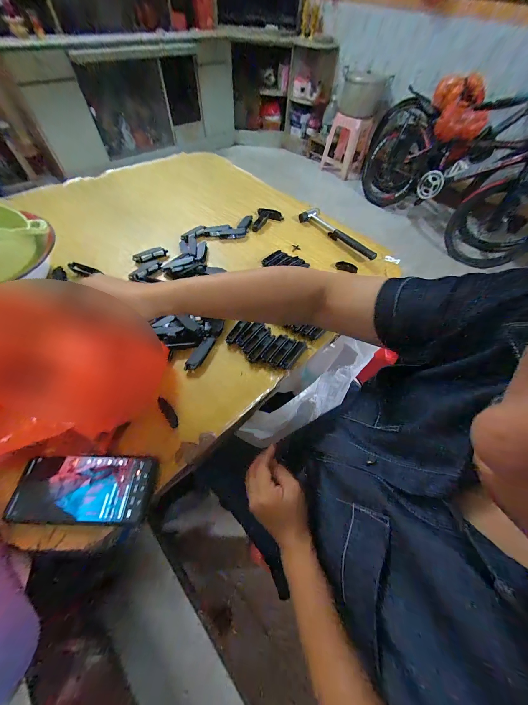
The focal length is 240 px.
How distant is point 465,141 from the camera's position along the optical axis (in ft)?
6.162

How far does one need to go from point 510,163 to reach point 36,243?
2807 millimetres

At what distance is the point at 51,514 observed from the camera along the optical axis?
0.294m

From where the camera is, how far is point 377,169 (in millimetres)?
2162

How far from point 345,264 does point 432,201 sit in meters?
2.338

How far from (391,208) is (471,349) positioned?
106.84 inches

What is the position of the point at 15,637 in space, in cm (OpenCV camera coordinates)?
(-24.5, 28.1, 24.0)

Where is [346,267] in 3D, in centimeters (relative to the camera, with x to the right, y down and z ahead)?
(19.6, -20.0, 57.4)

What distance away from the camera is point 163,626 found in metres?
0.455

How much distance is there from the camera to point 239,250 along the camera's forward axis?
599mm

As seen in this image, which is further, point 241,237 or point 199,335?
point 241,237

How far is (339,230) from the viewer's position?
621mm

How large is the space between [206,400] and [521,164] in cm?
269.9

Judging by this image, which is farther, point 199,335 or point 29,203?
point 29,203

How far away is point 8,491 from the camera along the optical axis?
0.308 meters

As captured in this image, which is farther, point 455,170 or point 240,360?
point 455,170

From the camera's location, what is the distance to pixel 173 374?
406 mm

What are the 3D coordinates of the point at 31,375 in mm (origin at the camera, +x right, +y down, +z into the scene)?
(-301, 30, 315)

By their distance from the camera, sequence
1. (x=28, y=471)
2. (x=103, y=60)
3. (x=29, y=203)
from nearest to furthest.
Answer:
(x=28, y=471) < (x=29, y=203) < (x=103, y=60)

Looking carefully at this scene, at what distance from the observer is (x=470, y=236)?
1.949 m

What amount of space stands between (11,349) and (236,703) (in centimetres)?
68.0

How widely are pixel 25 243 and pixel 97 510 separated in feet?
1.475

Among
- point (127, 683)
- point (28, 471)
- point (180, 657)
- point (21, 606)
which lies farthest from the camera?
point (180, 657)
